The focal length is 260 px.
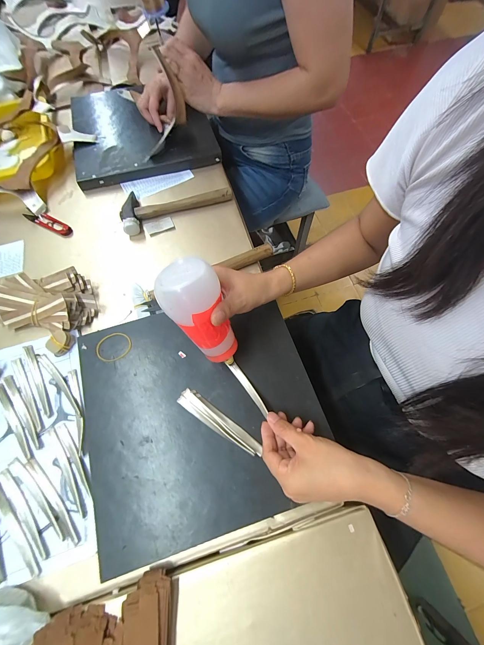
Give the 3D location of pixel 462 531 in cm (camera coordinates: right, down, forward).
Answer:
(19.8, 18.7, 22.3)

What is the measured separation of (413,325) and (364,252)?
0.624 ft

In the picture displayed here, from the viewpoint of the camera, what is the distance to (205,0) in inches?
19.98

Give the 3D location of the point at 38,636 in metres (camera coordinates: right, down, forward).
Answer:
(-0.204, 0.317, 0.265)

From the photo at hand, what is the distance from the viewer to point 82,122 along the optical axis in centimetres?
58.7

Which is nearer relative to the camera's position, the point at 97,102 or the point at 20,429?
the point at 20,429

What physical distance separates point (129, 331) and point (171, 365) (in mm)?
86

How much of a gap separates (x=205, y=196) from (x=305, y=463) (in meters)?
0.48

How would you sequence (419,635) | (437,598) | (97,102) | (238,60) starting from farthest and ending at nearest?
(437,598), (97,102), (238,60), (419,635)

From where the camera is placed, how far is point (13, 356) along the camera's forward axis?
1.328 ft

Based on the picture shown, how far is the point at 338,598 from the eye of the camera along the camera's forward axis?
0.28m

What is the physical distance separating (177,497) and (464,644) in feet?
3.11

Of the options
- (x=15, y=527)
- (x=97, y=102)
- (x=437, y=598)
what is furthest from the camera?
(x=437, y=598)

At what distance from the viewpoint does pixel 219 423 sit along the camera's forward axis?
341 millimetres

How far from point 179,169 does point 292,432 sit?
0.56 meters

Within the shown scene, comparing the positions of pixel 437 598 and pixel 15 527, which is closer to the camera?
pixel 15 527

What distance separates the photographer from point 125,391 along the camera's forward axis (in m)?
0.36

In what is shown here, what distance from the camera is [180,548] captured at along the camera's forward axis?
0.952 feet

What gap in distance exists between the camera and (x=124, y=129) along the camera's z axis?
23.02 inches

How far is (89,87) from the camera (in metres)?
0.69

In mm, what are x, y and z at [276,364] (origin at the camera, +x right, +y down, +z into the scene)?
(50, 61, 367)

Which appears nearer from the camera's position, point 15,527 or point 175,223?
point 15,527

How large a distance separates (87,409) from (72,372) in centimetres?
6.9
